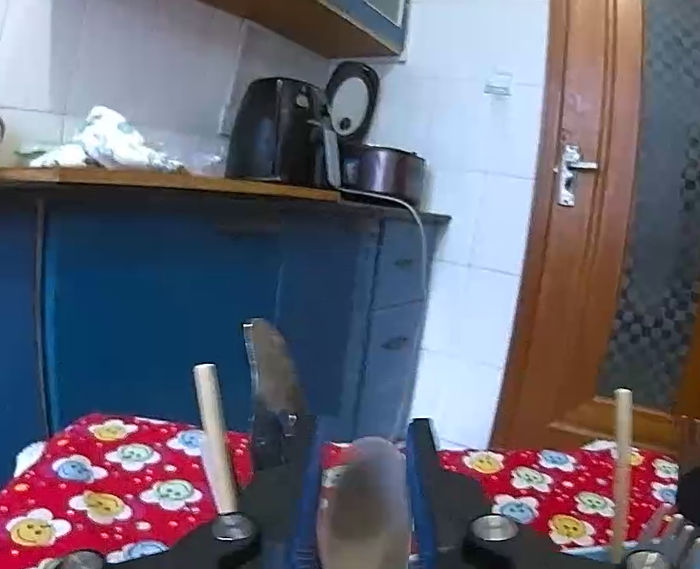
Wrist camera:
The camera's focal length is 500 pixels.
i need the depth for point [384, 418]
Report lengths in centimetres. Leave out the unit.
148.1

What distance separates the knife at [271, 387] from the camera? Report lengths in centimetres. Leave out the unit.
12.4

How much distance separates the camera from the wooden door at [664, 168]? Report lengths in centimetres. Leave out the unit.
119.9

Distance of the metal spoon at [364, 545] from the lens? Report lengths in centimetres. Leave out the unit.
11.6

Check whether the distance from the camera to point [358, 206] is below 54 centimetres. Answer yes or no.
no

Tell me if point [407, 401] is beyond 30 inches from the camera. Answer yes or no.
yes

